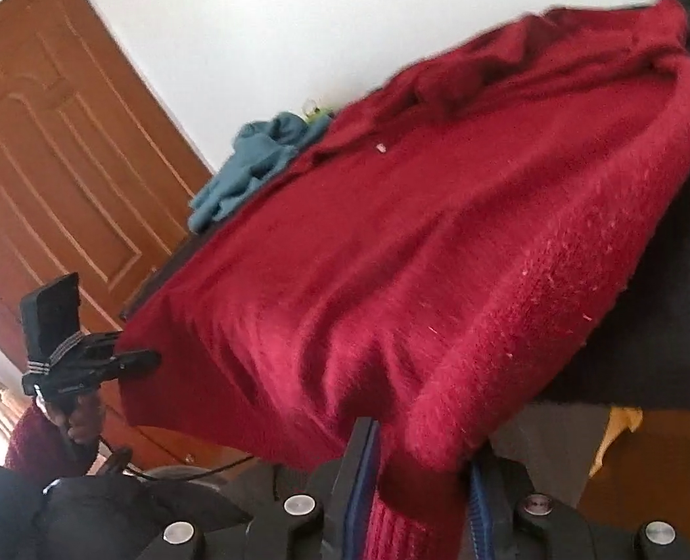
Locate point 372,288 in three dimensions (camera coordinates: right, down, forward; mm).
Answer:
(12, 4, 166)

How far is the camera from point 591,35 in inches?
10.70

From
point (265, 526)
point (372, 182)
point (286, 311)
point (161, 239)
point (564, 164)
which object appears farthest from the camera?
point (161, 239)

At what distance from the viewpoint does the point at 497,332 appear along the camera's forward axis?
0.09 meters

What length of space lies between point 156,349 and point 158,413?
6.4 centimetres

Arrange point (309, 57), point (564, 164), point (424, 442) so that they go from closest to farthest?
point (424, 442), point (564, 164), point (309, 57)

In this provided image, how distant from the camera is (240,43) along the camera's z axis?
0.98 m

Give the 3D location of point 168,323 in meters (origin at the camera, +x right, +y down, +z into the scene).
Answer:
(-0.173, 0.038, 0.362)

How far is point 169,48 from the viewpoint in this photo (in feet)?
3.75

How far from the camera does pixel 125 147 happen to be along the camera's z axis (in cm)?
135.4

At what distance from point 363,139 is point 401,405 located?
34.0cm

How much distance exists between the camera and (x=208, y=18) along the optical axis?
956 mm

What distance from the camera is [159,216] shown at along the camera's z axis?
4.773ft

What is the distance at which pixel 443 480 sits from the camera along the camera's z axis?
0.08 meters

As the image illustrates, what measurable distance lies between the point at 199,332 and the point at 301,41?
2.785 feet

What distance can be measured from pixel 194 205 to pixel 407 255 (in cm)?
69.9

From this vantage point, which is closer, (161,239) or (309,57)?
(309,57)

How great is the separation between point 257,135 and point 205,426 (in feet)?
1.97

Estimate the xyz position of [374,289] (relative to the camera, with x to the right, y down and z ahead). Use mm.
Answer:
(12, 4, 165)

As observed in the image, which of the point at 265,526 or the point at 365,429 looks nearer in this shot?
the point at 265,526

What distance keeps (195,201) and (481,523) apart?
2.647 ft

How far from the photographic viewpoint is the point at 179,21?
1.02 m

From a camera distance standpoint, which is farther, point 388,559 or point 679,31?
point 679,31
